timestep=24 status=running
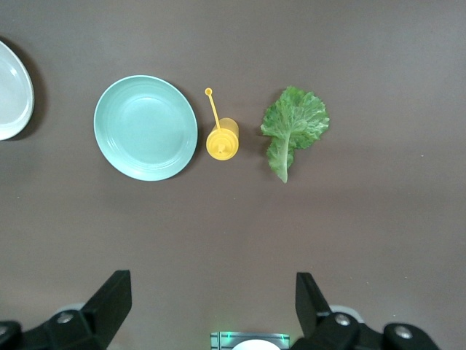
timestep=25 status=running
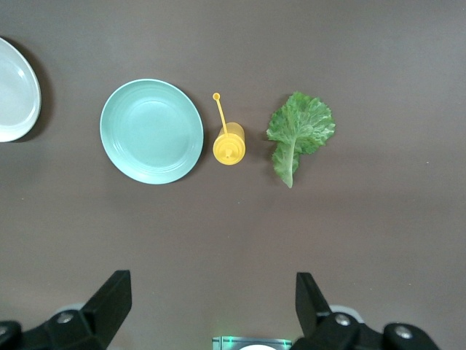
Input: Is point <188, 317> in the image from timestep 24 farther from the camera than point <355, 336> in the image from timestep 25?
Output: yes
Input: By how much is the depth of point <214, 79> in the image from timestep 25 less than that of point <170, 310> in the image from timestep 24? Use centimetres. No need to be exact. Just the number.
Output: 16
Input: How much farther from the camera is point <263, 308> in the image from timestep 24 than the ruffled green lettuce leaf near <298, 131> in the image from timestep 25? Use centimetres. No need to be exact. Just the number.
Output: 15
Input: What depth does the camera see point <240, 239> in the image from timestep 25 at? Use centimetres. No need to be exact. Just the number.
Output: 61
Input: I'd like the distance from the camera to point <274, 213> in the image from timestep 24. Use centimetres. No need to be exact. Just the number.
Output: 60
